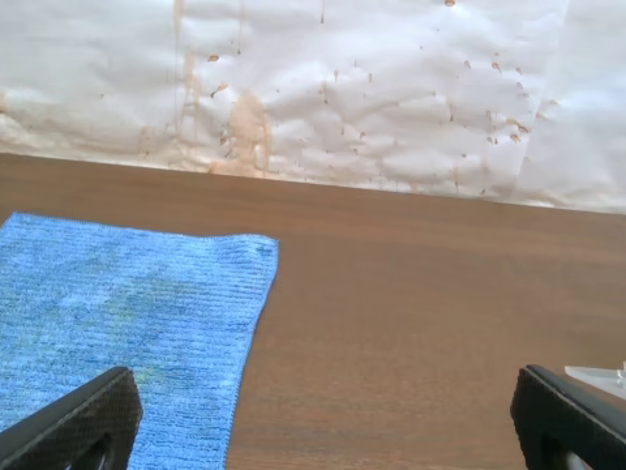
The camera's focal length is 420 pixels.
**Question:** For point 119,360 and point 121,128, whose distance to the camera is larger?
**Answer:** That's point 121,128.

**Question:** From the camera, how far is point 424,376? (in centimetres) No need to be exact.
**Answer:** About 32 centimeters from the camera.

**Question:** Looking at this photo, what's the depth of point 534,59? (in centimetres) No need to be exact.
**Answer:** 54 centimeters from the camera.

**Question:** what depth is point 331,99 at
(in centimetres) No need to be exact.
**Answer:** Estimated at 57 centimeters.

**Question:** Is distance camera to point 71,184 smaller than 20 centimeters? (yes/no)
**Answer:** no

